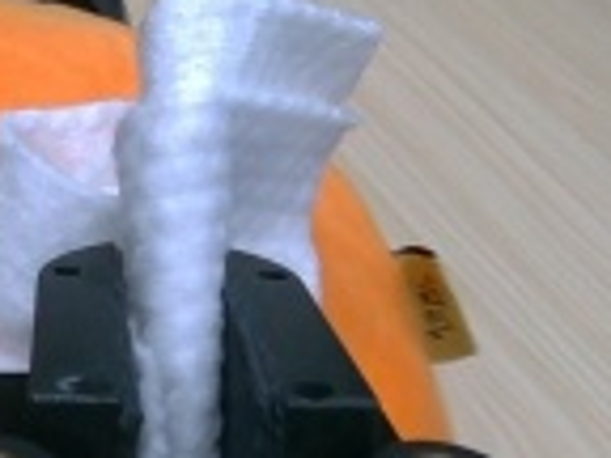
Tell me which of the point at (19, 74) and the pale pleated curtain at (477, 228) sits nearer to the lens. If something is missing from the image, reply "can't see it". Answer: can't see it
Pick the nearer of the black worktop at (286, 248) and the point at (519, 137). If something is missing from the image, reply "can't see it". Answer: can't see it
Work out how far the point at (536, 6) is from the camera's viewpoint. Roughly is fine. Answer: 46 centimetres
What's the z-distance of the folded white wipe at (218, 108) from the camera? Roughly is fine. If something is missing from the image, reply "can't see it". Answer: 10 centimetres
